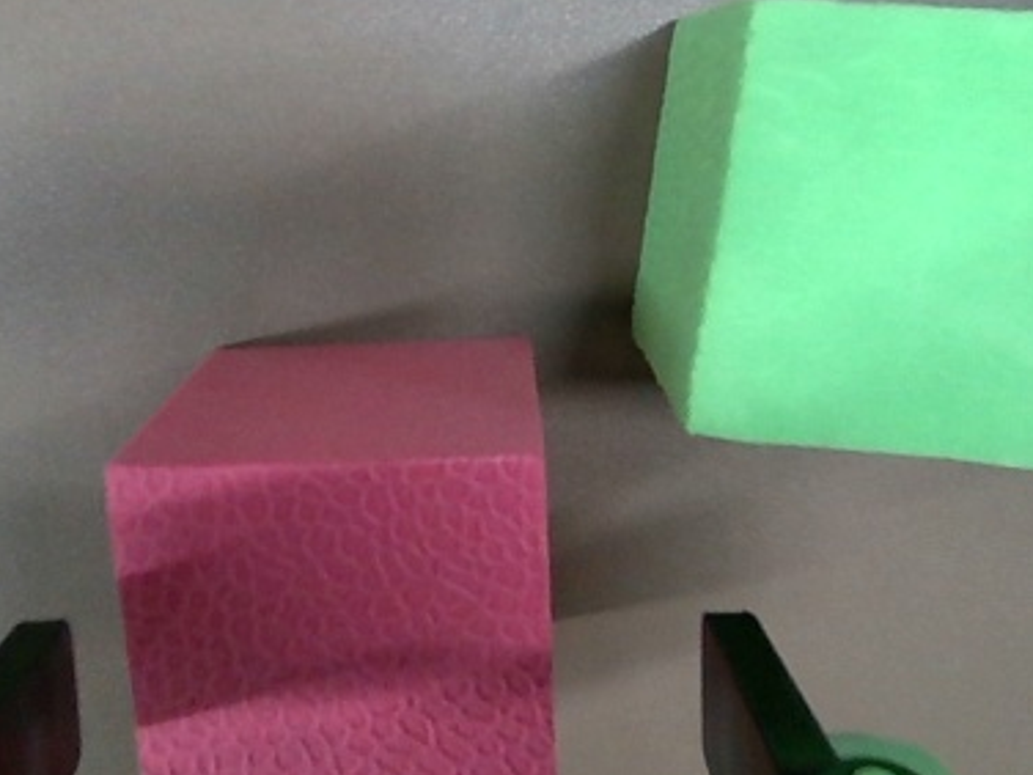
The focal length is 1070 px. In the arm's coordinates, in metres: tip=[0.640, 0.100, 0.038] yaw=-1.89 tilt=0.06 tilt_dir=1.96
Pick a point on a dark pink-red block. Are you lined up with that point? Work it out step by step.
Dark pink-red block: at (339, 603)
Going straight down, the gripper lands at: (392, 630)
Error right in the picture: about -0.005 m
Error up in the picture: about 0.016 m
Picture right, in the arm's axes = (cos(yaw), sin(yaw)) = (cos(-1.89), sin(-1.89)) = (-0.314, -0.949)
Picture up, in the arm's axes = (-sin(yaw), cos(yaw)) = (0.949, -0.314)
Move = error right * picture right + error up * picture up = -0.005 * (-0.314, -0.949) + 0.016 * (0.949, -0.314) = (0.017, 0.000) m
Goal = tip + move = (0.640, 0.100) + (0.017, 0.000) = (0.657, 0.100) m
Distance to move = sqrt(0.017^2 + 0.000^2) = 0.017 m
Lined up (within 0.02 m)? 0.017 < 0.02, so yes
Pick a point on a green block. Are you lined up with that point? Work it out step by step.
Green block: at (924, 232)
Going straight down, the gripper lands at: (392, 630)
Error right in the picture: about 0.071 m
Error up in the picture: about 0.063 m
Picture right, in the arm's axes = (cos(yaw), sin(yaw)) = (cos(-1.89), sin(-1.89)) = (-0.314, -0.949)
Picture up, in the arm's axes = (-sin(yaw), cos(yaw)) = (0.949, -0.314)
Move = error right * picture right + error up * picture up = 0.071 * (-0.314, -0.949) + 0.063 * (0.949, -0.314) = (0.037, -0.087) m
Goal = tip + move = (0.640, 0.100) + (0.037, -0.087) = (0.677, 0.013) m
Distance to move = sqrt(0.037^2 + (-0.087)^2) = 0.095 m
Lined up (within 0.02 m)? 0.095 >= 0.02, so no
